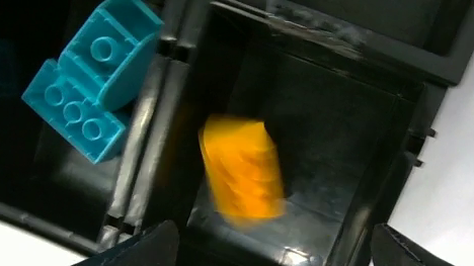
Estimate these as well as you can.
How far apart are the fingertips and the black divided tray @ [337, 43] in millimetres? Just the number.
83
